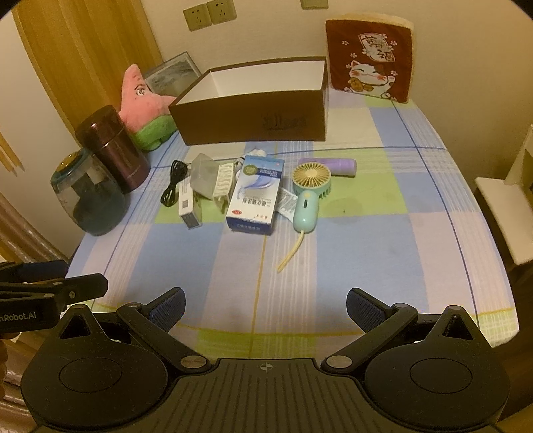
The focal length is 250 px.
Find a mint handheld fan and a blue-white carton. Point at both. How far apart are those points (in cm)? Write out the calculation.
Mint handheld fan: pixel (308, 197), depth ≈ 35.8 cm
Blue-white carton: pixel (255, 197), depth ≈ 35.2 cm
Gap across the image ≈ 7.7 cm
Depth gap = 35.8 - 35.2 = 0.6 cm
Straight-line distance = √(gap across the image² + depth gap²) = √(7.7² + 0.6²) = 7.7 cm
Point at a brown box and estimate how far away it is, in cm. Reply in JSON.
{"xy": [253, 123], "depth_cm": 48.3}
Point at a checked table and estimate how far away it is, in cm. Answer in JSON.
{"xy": [366, 240], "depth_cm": 33.1}
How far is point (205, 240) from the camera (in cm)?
38.5
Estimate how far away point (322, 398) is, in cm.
4.4
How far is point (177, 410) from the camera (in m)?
0.039
